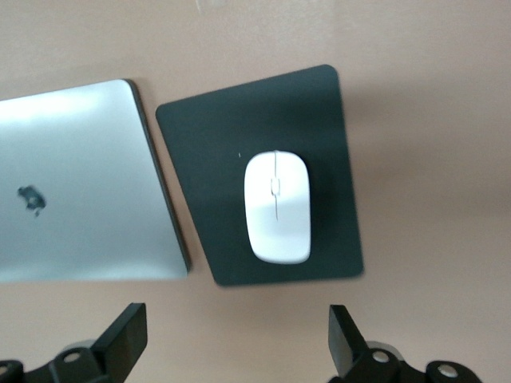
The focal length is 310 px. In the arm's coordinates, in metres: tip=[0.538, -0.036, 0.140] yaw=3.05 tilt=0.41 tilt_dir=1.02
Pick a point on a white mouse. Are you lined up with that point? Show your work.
White mouse: at (277, 195)
Where the gripper would land: (272, 203)
Offset right in the image ≈ 0.004 m
Offset up in the image ≈ 0.008 m
Image right, in the arm's axes = (cos(yaw), sin(yaw)) = (cos(3.05), sin(3.05)) = (-0.996, 0.091)
Image up, in the arm's axes = (-sin(yaw), cos(yaw)) = (-0.091, -0.996)
Move = offset right × image right + offset up × image up = 0.004 × (-0.996, 0.091) + 0.008 × (-0.091, -0.996) = (-0.005, -0.008) m
Target = tip + move = (0.538, -0.036) + (-0.005, -0.008) = (0.533, -0.044) m
Length of the move = √((-0.005)² + (-0.008)²) = 0.009 m
Lined up (within 0.02 m)? 0.009 < 0.02, so yes
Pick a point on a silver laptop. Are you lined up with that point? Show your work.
Silver laptop: at (85, 211)
Where the gripper would land: (272, 203)
Offset right in the image ≈ -0.199 m
Offset up in the image ≈ -0.027 m
Image right, in the arm's axes = (cos(yaw), sin(yaw)) = (cos(3.05), sin(3.05)) = (-0.996, 0.091)
Image up, in the arm's axes = (-sin(yaw), cos(yaw)) = (-0.091, -0.996)
Move = offset right × image right + offset up × image up = -0.199 × (-0.996, 0.091) + (-0.027) × (-0.091, -0.996) = (0.201, 0.009) m
Target = tip + move = (0.538, -0.036) + (0.201, 0.009) = (0.739, -0.027) m
Length of the move = √(0.201² + 0.009²) = 0.201 m
Lined up (within 0.02 m)? 0.201 ≥ 0.02, so no
